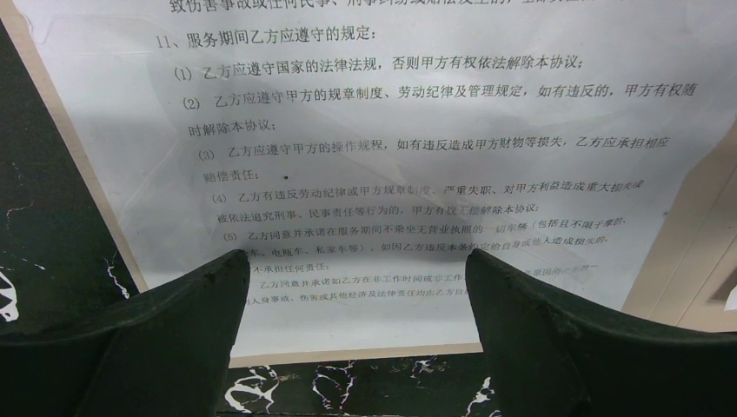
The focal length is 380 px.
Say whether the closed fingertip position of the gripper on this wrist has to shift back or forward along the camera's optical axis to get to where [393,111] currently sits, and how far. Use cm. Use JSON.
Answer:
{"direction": "back", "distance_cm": 3.1}

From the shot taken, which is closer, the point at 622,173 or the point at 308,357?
the point at 622,173

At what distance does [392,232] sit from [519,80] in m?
0.068

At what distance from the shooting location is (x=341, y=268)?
0.155m

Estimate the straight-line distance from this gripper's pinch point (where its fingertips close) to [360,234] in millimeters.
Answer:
10

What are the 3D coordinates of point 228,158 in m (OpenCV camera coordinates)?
(-0.045, -0.018, 0.125)

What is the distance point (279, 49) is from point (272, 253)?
76 millimetres

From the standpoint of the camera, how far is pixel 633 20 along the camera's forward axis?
10.6cm

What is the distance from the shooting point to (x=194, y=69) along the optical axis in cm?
10.8

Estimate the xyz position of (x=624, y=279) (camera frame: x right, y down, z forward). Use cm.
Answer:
(11.9, 3.0, 16.8)

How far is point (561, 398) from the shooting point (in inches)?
3.10

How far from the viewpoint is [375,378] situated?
0.203m

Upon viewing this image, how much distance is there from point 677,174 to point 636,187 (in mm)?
15

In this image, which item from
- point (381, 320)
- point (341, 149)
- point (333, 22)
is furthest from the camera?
point (381, 320)

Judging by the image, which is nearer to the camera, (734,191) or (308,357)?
(734,191)

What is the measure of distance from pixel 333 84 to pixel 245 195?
0.165 ft

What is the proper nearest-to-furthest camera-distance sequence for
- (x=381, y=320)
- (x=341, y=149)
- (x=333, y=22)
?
(x=333, y=22)
(x=341, y=149)
(x=381, y=320)

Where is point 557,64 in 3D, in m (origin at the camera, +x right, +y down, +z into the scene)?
(0.059, -0.044, 0.112)

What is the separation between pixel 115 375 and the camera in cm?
6.8

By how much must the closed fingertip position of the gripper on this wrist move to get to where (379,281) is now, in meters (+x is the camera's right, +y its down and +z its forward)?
(0.010, 0.012, 0.011)

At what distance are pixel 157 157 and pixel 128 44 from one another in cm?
3.5

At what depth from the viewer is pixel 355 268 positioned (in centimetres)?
15.5

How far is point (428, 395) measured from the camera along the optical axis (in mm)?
217

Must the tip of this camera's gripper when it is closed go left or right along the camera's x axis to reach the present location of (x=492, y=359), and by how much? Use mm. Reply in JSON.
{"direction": "right", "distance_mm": 44}

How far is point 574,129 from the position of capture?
124 millimetres

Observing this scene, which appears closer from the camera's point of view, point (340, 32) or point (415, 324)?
point (340, 32)

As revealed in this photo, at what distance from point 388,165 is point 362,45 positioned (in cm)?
4.0
